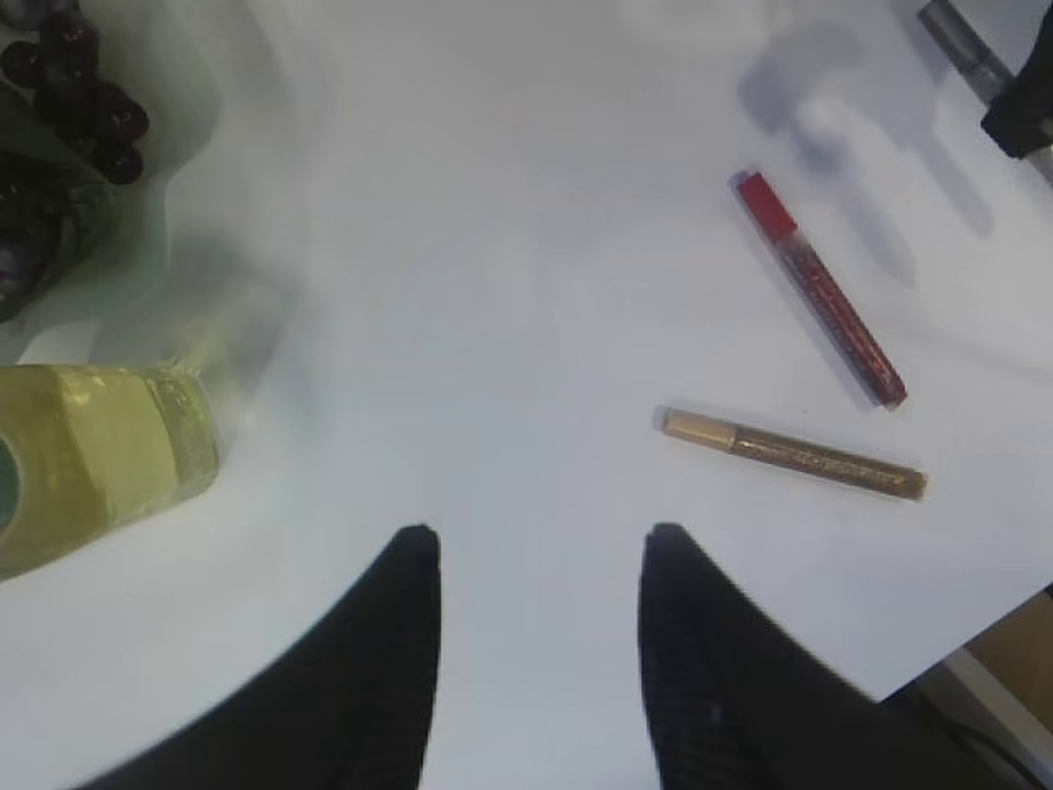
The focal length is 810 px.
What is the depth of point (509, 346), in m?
0.380
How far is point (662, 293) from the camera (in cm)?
38.6
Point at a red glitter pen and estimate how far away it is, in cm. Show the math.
Position in the image: (831, 305)
Edges: (744, 178), (897, 404)
Size in pixels = sqrt((897 - 744)^2 + (404 - 178)^2) = 273 px
Real size ≈ 12.9 cm
Distance = focal length * real size / size in pixels = 810 * 12.9 / 273 = 38.3 cm
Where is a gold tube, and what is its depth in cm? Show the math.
Position in the image: (769, 448)
Edges: (663, 420), (925, 488)
Size in pixels = sqrt((925 - 663)^2 + (488 - 420)^2) = 271 px
Real size ≈ 12.7 cm
Distance = focal length * real size / size in pixels = 810 * 12.7 / 271 = 38.0 cm
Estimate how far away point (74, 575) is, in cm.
36.2
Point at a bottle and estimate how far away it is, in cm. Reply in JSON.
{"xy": [104, 445], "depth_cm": 25.2}
